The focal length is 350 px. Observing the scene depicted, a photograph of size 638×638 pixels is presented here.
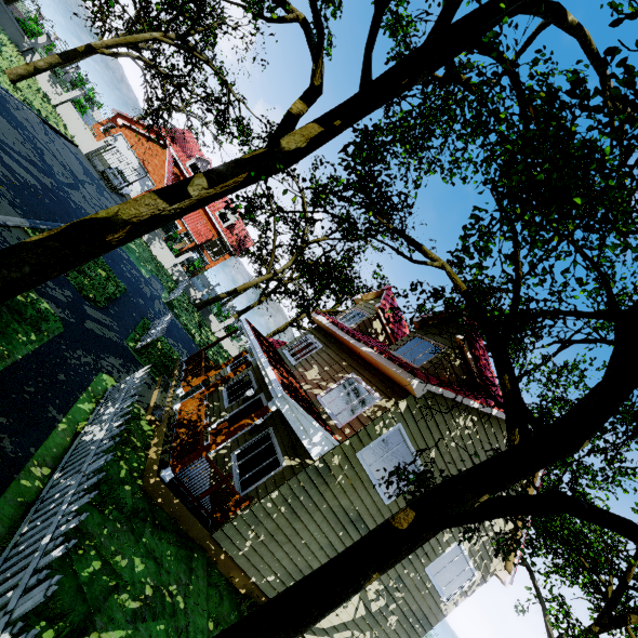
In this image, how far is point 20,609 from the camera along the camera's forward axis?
3020 mm

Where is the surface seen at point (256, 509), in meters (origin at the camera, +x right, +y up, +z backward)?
(-1.43, -4.46, -8.04)

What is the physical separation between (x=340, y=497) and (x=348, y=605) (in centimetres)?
360

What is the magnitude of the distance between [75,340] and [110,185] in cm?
2588

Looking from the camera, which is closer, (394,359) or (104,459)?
(104,459)

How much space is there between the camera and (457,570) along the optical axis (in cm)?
1078

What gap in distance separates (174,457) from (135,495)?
1.15 meters

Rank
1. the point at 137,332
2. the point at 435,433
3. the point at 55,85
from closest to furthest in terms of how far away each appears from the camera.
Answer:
1. the point at 435,433
2. the point at 137,332
3. the point at 55,85

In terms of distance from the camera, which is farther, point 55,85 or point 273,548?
point 55,85

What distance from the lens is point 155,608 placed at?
551 centimetres

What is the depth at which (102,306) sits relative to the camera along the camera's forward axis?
1102cm

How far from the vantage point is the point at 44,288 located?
8.68 m

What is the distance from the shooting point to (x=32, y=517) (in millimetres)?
4429

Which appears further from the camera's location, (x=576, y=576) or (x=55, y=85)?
(x=55, y=85)

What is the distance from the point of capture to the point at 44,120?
2024cm

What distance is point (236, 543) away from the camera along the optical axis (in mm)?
8044

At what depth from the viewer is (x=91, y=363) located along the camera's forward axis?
8497 mm

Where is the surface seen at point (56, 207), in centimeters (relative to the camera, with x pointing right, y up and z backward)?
(-983, 419, -1339)

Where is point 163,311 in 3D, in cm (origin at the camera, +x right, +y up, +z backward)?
(-830, 35, -1890)

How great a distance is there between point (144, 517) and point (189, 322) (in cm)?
1691

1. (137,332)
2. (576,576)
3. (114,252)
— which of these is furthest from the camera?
(576,576)

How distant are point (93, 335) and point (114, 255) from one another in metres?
8.65

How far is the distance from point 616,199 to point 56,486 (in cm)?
1107
